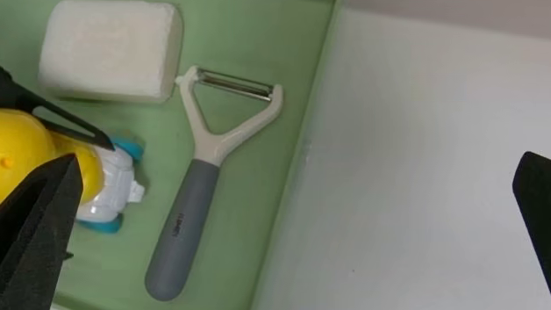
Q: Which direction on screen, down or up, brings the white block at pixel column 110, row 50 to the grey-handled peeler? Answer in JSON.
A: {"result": "down"}
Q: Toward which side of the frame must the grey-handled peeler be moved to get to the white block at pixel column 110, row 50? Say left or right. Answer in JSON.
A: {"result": "left"}
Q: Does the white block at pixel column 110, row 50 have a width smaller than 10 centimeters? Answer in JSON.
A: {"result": true}
